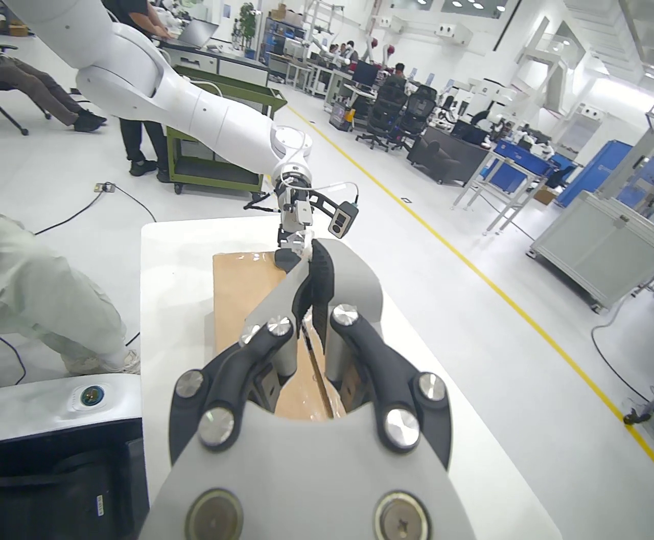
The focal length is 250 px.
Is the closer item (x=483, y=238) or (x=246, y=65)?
(x=246, y=65)

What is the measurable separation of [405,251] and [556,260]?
1.82m

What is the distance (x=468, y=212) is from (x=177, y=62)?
3.25 m

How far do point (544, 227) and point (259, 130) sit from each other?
4571 millimetres

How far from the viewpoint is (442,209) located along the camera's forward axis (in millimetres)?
2848

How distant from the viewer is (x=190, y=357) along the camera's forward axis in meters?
0.45

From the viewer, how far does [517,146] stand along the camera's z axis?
238.3cm

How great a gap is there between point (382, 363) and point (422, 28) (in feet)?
24.70

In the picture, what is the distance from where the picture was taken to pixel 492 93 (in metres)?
3.06

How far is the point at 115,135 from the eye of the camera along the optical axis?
6.697 feet

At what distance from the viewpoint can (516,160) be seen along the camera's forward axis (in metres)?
2.40

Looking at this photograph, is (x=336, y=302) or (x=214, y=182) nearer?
(x=336, y=302)

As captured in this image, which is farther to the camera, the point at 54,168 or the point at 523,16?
the point at 523,16

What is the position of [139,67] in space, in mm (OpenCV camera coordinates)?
(-248, -277, 329)

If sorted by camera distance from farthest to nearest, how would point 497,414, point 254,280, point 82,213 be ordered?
point 82,213 > point 497,414 > point 254,280

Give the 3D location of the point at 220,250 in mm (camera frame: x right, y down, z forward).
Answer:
(-254, -31, 658)

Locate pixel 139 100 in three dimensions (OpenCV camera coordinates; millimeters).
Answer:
(-256, -237, 345)

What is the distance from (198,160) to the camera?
1.81m

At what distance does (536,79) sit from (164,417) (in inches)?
272.95

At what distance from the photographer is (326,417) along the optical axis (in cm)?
28.1

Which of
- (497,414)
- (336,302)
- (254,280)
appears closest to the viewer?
(336,302)

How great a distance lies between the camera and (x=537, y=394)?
1.31 metres

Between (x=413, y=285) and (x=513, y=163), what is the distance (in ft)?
6.35
